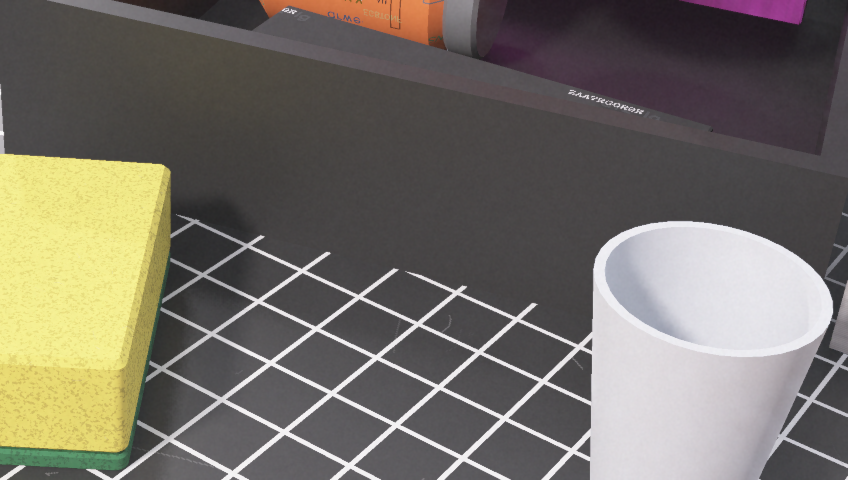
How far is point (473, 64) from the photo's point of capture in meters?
0.608

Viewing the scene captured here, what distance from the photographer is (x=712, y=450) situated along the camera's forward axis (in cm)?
43.1

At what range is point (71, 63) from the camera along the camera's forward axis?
1.854 feet

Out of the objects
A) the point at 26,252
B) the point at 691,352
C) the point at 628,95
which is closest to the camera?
the point at 691,352

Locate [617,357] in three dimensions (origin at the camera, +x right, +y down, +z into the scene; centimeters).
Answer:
(5.2, 3.2, 42.9)

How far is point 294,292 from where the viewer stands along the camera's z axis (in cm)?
54.9

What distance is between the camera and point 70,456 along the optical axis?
46.0 cm

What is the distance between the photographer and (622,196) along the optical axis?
524mm

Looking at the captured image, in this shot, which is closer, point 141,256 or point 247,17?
point 141,256

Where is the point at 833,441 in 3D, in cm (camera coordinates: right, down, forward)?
(13.0, 6.4, 50.5)

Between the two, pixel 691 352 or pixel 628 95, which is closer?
pixel 691 352

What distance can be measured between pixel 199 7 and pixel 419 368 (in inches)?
10.51

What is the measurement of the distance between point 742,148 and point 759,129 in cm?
17.5

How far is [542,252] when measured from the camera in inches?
21.45

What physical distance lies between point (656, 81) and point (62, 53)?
27.2 cm

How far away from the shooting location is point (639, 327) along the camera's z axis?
416 millimetres

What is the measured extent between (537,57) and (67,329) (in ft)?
1.059
